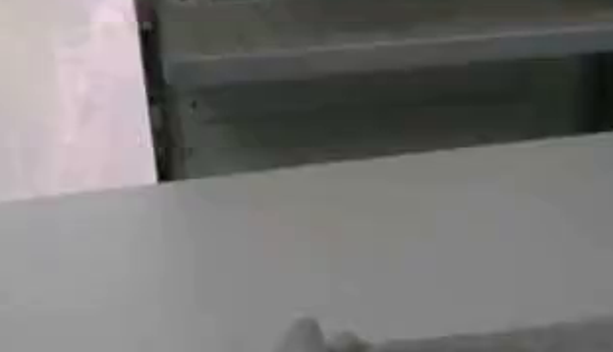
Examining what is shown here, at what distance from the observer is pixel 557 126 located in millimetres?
1472

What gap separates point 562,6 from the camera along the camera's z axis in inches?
45.51

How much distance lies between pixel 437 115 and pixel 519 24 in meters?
0.38

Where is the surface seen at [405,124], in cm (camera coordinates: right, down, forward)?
(20.9, -10.6, 139.9)

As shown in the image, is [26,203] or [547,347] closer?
[547,347]

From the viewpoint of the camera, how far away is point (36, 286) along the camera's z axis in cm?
28.7

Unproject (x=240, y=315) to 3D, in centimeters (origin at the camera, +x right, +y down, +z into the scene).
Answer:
(-2.7, 5.8, 26.4)

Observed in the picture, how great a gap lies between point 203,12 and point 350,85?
1.123 ft

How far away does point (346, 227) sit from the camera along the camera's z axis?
0.33m

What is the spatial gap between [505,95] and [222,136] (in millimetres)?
608

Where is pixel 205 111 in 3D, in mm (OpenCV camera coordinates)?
(-202, -127, 1299)

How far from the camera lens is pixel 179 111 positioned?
128.6cm

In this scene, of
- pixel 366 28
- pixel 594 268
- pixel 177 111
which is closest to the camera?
pixel 594 268

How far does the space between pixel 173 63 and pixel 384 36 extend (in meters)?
0.31

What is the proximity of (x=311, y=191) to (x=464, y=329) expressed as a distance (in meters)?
0.14

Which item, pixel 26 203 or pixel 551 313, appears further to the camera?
pixel 26 203

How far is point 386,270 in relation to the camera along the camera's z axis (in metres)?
0.29

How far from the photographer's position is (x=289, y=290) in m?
0.28

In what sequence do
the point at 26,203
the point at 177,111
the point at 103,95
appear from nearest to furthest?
the point at 26,203
the point at 177,111
the point at 103,95

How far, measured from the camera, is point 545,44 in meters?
1.00

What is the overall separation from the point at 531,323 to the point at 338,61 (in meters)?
0.71

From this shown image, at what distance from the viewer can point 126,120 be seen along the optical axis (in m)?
1.48

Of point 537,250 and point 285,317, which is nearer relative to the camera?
point 285,317
